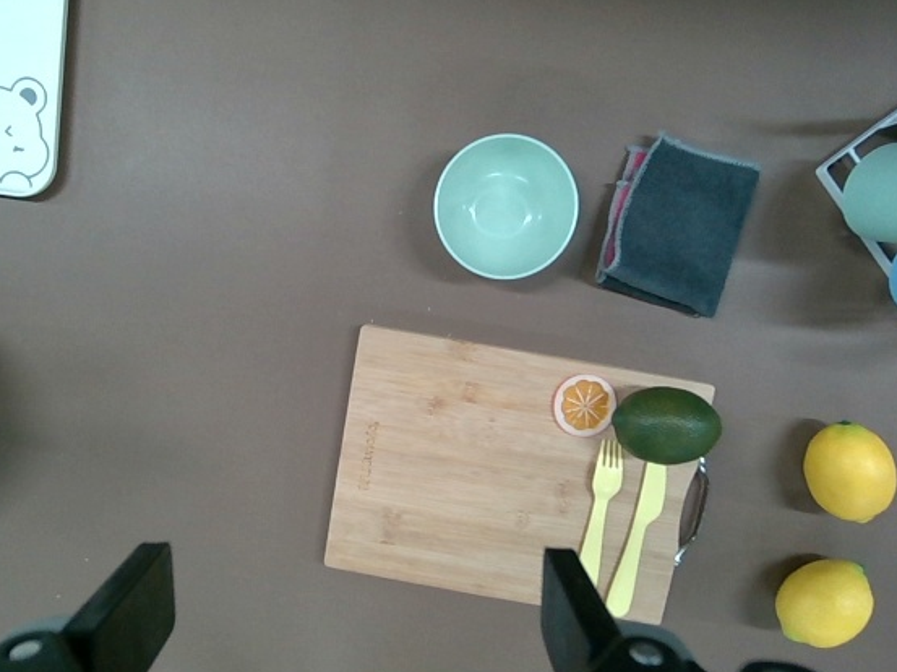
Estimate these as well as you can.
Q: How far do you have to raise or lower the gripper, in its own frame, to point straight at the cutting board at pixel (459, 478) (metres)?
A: down: 0.123 meters
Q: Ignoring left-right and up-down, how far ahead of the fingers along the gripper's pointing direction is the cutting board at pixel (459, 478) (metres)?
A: 0.411 meters
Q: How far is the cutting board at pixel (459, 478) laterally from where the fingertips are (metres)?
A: right: 0.066 meters
